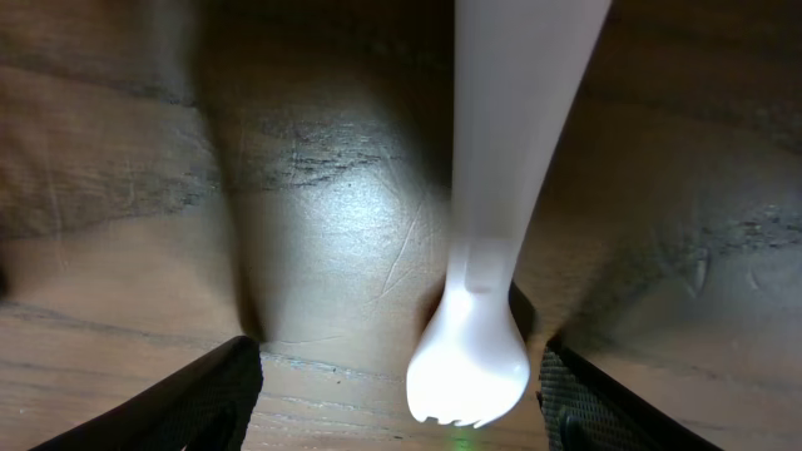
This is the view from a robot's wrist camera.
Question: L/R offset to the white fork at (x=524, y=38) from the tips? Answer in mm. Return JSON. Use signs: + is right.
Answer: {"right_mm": 17}

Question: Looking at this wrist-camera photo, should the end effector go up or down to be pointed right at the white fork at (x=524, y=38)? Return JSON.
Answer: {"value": "up"}

